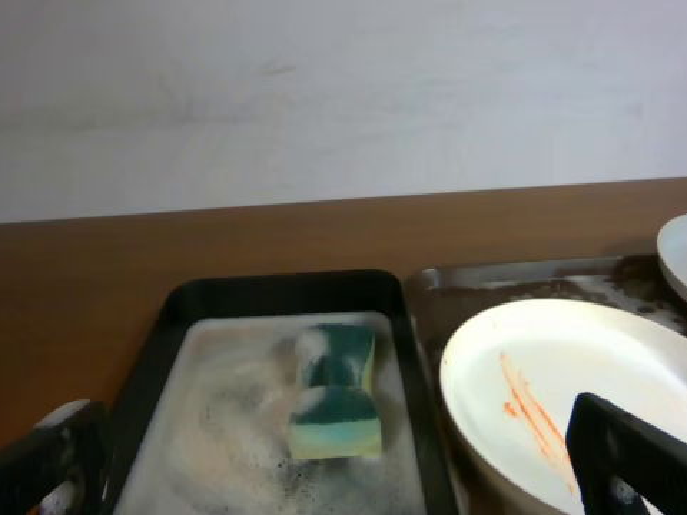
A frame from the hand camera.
The distance from the green foamy sponge near <334, 428> to the tray near <451, 292> is 20.2 centimeters.
The physical width of the green foamy sponge near <334, 428> comes out to 5.1 centimeters.
Looking at the green foamy sponge near <334, 428> and the tray near <451, 292>, the camera sits closer to the green foamy sponge.
